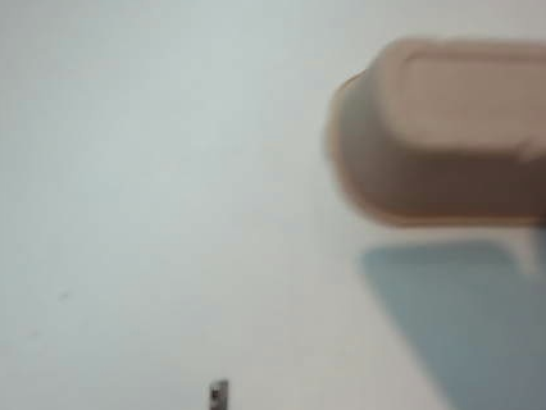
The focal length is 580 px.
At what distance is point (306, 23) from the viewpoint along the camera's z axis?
41.3cm

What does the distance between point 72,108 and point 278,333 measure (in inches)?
7.36

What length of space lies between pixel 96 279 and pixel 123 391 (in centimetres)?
6.1

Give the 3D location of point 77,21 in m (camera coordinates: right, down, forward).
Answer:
(-0.131, -0.123, 0.393)

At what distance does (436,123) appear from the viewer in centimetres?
30.7

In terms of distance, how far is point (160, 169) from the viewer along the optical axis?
0.344 meters

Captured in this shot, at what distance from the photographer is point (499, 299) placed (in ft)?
1.070

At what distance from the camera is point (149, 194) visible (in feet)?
1.100

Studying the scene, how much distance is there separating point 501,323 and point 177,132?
0.218 m

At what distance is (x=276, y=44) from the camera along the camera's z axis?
0.401m

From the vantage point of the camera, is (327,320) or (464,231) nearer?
(327,320)

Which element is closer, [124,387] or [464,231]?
[124,387]

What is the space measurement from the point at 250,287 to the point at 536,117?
17.8 centimetres

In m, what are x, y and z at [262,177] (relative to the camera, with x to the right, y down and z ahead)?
(-0.007, -0.017, 0.349)

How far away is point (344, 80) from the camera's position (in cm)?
39.1

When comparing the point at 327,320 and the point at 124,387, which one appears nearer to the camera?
the point at 124,387

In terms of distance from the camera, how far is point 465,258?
336 millimetres
